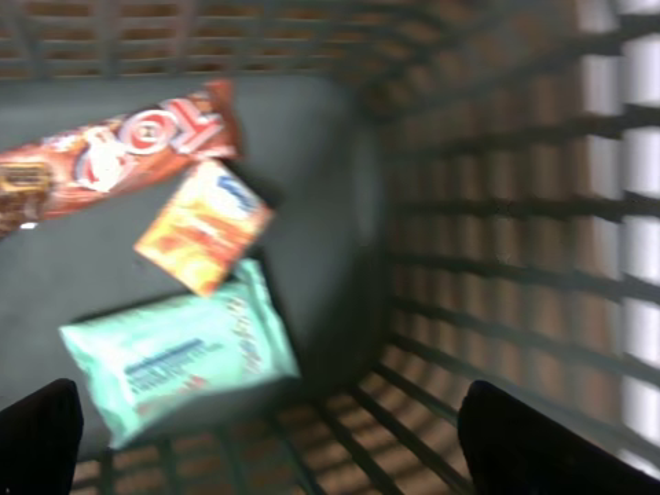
Q1. The mint-green pack stays where it is. Does the packet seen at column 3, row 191 need to be moved left or right to reach it?
A1. right

Q2. Relative to where the packet is in the frame, is the mint-green pack up or down?
A2. down

